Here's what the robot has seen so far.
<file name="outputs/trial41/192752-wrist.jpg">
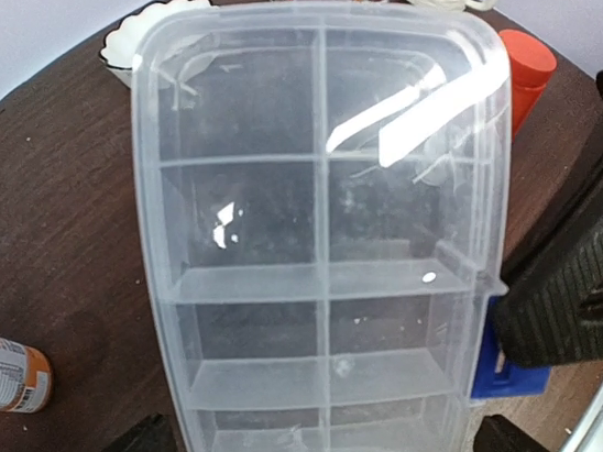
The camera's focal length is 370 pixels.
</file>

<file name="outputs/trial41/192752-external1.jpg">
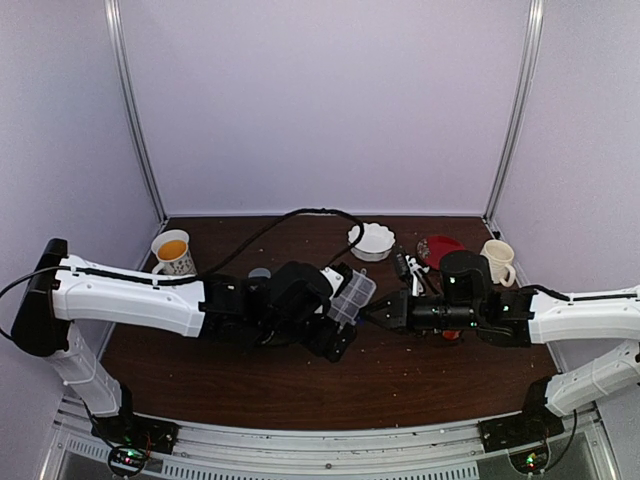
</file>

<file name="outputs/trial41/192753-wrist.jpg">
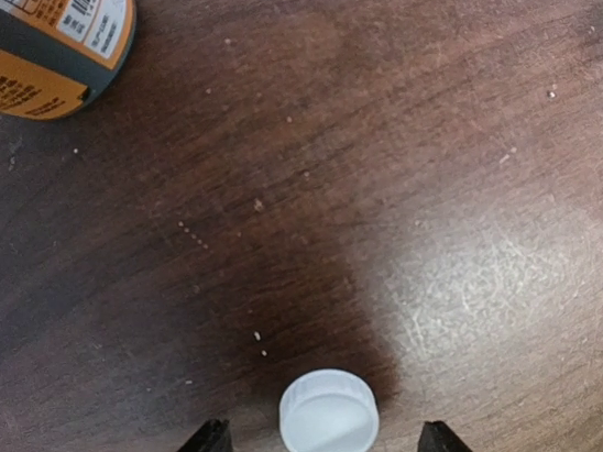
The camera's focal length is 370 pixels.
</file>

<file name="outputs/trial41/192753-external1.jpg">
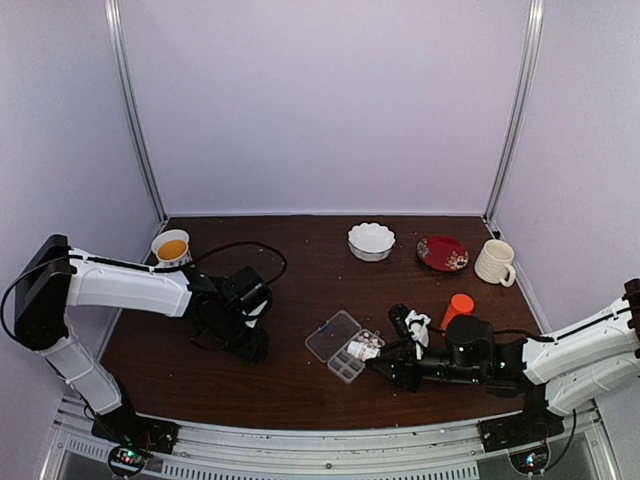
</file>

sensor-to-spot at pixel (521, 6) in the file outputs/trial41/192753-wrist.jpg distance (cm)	9
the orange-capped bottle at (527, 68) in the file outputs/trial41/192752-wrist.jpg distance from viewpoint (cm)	22
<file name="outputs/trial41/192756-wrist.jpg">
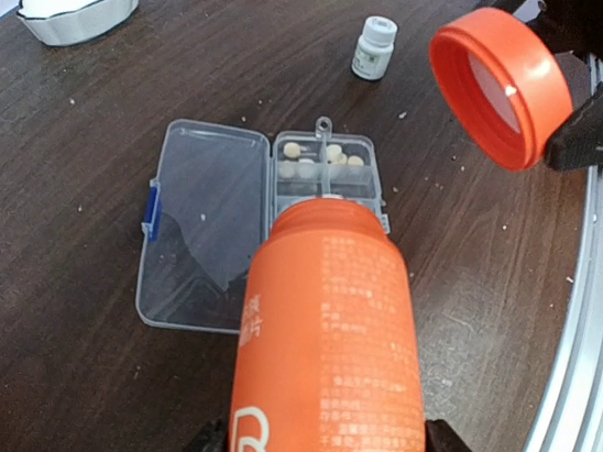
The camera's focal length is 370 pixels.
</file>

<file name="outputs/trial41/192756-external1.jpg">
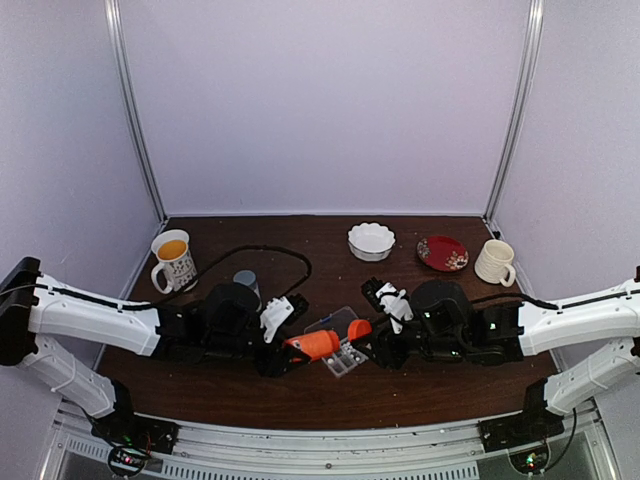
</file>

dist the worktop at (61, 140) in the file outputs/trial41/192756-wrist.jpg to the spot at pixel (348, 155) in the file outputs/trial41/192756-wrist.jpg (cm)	22
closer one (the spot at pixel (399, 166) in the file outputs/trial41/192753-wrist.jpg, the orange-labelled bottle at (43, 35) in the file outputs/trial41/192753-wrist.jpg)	orange-labelled bottle at (43, 35) in the file outputs/trial41/192753-wrist.jpg
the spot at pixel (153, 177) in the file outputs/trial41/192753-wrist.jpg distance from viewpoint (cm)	10
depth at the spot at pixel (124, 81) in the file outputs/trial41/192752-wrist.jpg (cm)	34
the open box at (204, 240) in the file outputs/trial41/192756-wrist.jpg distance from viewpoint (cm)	21
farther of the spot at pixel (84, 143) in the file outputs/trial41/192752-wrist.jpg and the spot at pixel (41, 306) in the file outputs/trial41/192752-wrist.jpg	spot at pixel (84, 143) in the file outputs/trial41/192752-wrist.jpg
